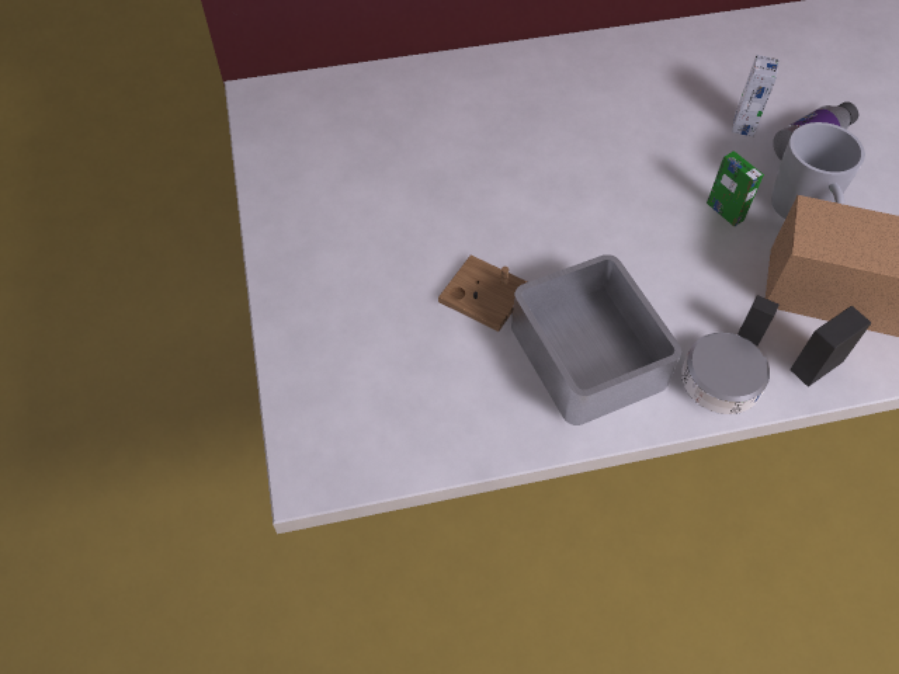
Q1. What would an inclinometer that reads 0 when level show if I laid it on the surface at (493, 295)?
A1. 0°

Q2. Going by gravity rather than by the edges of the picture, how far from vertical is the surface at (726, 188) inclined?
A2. 0°

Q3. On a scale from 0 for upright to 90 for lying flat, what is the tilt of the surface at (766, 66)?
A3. 90°

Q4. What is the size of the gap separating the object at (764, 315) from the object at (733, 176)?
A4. 0.150 meters

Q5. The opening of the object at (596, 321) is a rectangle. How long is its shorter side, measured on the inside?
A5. 0.112 meters

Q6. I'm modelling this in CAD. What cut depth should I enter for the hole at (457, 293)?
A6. 0.008 meters

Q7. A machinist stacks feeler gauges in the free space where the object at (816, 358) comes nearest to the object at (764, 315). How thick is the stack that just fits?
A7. 0.041 meters

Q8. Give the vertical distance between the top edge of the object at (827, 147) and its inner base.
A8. 0.091 meters

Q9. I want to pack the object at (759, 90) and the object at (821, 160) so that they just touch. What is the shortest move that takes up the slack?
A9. 0.079 meters

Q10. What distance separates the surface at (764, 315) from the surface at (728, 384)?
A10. 0.084 meters

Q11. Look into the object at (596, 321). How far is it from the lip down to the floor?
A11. 0.055 meters

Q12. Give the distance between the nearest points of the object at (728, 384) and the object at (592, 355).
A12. 0.013 meters

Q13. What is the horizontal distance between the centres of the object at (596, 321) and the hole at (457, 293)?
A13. 0.161 meters

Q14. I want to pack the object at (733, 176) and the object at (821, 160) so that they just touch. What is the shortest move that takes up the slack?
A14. 0.037 meters

